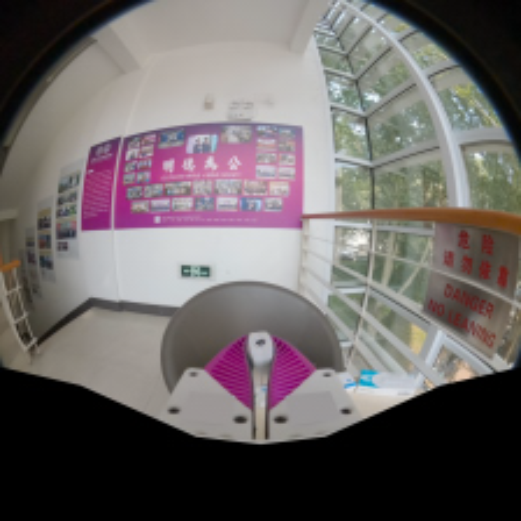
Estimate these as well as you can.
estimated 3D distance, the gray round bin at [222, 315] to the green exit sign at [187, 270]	1.37m
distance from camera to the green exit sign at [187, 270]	2.16m
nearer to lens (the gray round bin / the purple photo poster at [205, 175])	the gray round bin
